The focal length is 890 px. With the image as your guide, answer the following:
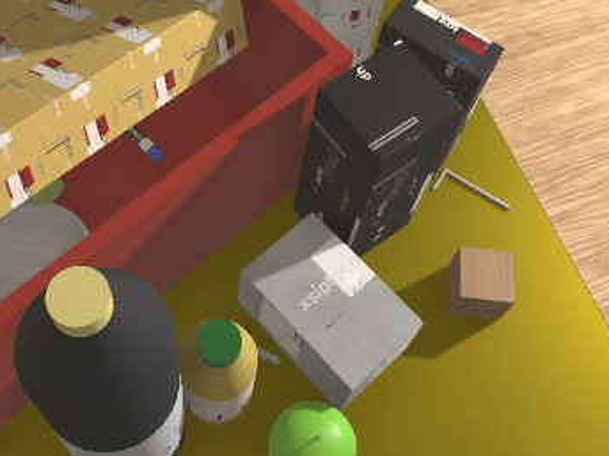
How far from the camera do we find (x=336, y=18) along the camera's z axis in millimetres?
743

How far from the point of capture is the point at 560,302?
30.67 inches

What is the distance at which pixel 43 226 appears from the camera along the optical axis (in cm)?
74.4

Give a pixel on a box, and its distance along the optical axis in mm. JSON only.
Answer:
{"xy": [327, 309], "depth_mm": 682}

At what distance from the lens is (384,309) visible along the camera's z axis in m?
0.686

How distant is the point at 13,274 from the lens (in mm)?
732

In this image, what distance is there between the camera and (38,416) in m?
0.697

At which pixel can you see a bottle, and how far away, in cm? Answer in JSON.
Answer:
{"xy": [105, 373], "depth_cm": 45.0}

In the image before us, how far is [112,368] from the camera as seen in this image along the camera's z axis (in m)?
0.450
